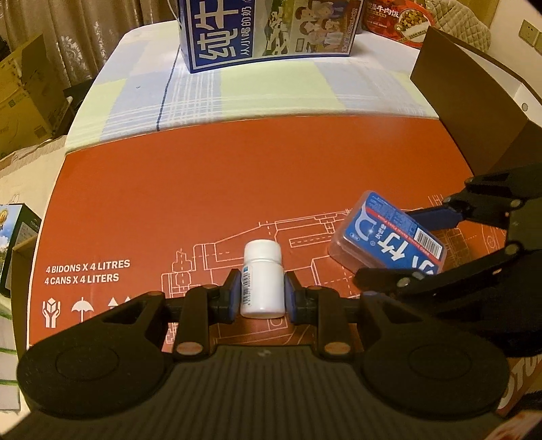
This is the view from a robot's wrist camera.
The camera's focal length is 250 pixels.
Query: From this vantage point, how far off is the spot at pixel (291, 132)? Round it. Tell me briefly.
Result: It's roughly 25 centimetres from the lens.
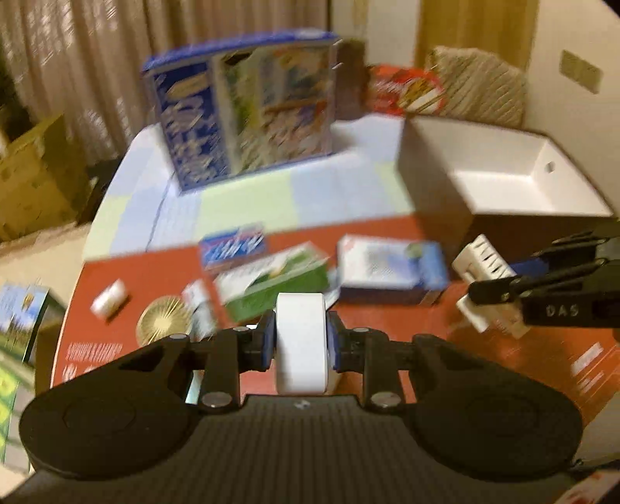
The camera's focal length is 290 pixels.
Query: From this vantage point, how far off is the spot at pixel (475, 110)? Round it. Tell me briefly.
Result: It's roughly 68 centimetres from the lens.
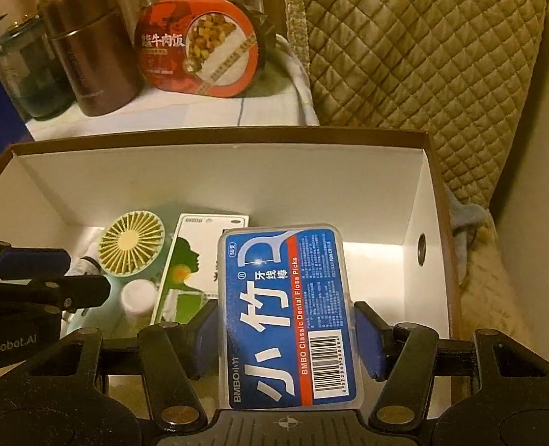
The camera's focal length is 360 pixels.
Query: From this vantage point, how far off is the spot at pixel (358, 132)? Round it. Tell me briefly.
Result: It's roughly 21 centimetres from the lens.
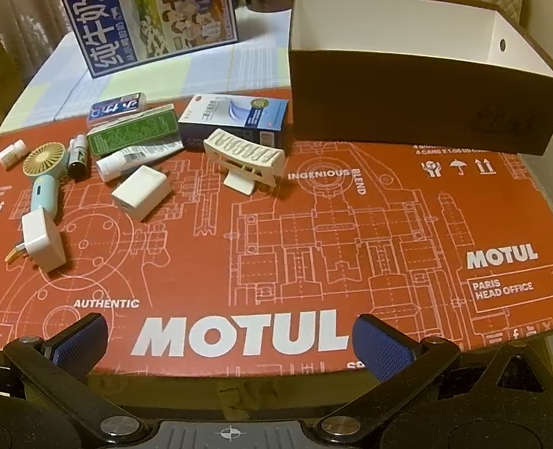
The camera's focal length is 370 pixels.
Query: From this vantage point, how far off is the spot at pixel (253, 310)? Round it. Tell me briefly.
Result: It's roughly 29 centimetres from the lens.
